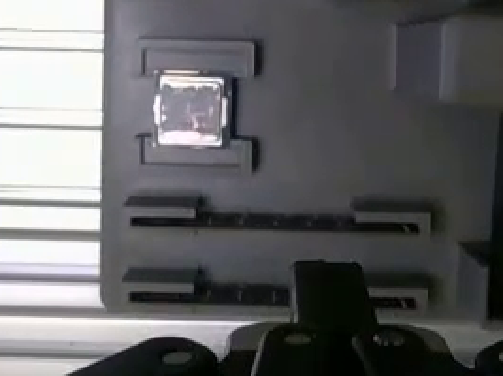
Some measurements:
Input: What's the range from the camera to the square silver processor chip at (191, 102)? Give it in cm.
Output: 35.2
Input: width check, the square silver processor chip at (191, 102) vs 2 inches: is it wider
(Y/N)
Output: N
